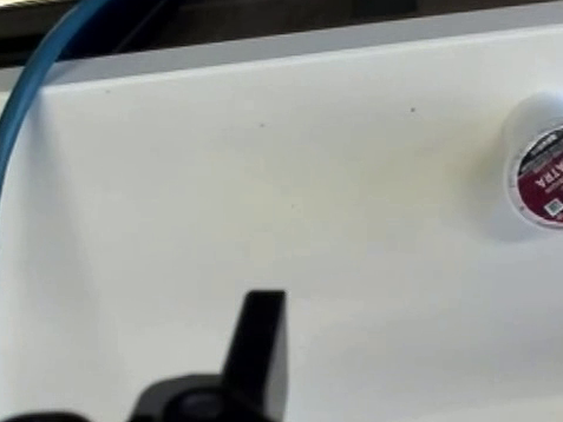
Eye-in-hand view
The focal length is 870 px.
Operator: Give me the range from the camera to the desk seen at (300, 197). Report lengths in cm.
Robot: Around 38.1 cm
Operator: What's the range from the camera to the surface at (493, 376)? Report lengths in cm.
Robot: Around 41.8 cm
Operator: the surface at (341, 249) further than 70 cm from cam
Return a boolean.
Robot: False
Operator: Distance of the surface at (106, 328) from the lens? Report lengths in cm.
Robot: Around 42.0 cm
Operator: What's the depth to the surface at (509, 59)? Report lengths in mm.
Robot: Around 347 mm
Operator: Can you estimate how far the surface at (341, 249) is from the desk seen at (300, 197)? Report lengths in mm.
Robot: Around 32 mm
